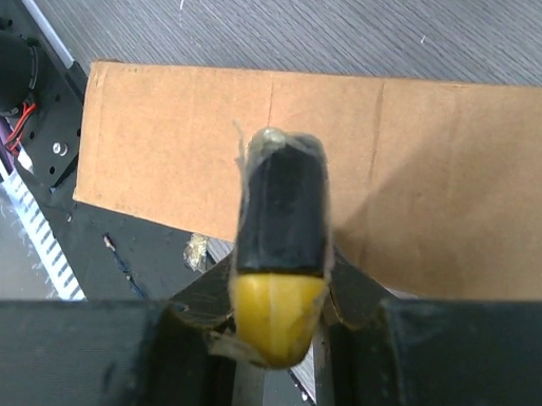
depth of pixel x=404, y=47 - 8 inches
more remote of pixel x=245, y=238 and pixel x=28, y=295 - Pixel x=28, y=295
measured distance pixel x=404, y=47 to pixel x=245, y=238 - 7 inches
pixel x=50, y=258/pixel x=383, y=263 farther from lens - Pixel x=50, y=258
